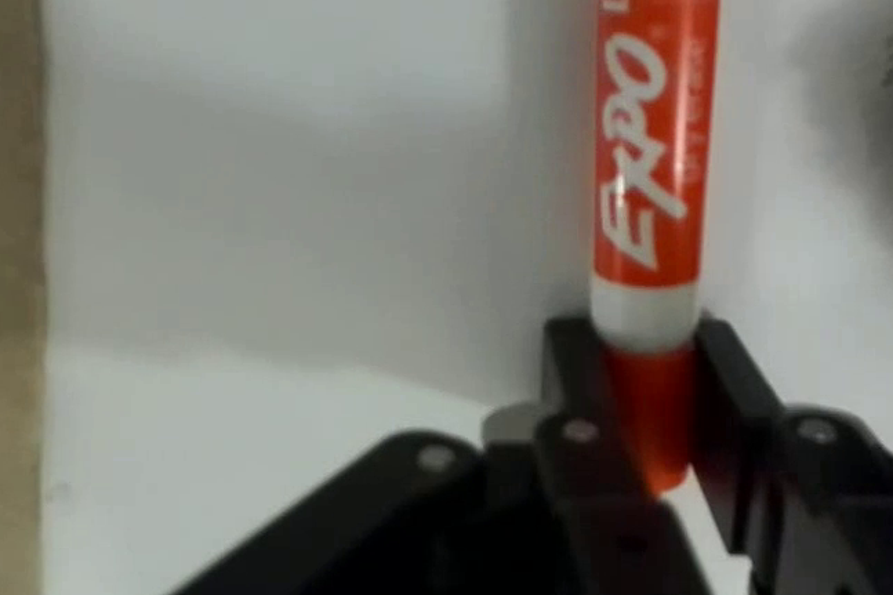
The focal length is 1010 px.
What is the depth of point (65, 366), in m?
0.174
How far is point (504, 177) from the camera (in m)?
0.161
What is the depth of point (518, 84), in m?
0.156
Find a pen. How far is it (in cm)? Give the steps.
Location: (659, 54)
Opposite edges: (595, 129), (711, 136)
Apparent size = √((711 - 595)² + (136 - 129)²) = 116 px
Physical size ≈ 1.6 cm
Distance = focal length × physical size / apparent size = 1010 × 1.6 / 116 = 13.9 cm
